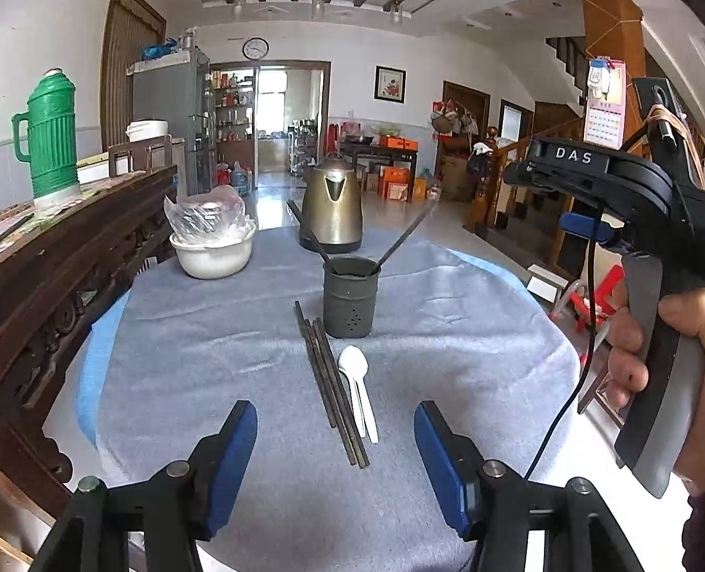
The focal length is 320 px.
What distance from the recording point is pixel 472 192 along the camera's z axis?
4621mm

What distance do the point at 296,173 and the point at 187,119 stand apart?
258.5 centimetres

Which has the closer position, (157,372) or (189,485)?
(189,485)

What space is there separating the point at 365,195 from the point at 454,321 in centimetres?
407.9

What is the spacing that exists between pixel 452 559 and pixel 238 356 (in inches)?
13.97

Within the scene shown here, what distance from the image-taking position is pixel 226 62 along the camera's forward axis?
136.44 inches

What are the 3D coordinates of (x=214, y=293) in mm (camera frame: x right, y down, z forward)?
(-252, 10, 549)

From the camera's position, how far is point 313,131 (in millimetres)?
4510

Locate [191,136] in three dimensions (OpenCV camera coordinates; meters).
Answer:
(-1.409, -1.400, 2.400)

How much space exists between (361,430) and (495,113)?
6086 millimetres

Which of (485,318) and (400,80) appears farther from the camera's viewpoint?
(400,80)

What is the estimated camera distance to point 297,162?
15.537 feet

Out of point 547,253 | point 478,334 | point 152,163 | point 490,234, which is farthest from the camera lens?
point 490,234

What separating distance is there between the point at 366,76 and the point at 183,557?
16.970ft

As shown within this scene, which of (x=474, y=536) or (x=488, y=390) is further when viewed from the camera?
(x=488, y=390)

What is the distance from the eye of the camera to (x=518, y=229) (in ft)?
9.510

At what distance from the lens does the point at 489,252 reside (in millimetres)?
2850

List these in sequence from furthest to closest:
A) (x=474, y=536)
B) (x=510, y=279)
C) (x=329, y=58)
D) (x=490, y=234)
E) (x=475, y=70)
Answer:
(x=475, y=70) > (x=329, y=58) > (x=490, y=234) > (x=510, y=279) > (x=474, y=536)

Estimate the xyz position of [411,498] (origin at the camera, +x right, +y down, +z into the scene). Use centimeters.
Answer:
(5.9, 19.7, 24.9)

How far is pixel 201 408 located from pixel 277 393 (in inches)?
3.68

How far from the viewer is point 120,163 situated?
1.286m

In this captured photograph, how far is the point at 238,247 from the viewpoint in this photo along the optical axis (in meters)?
0.591

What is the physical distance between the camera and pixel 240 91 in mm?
3783
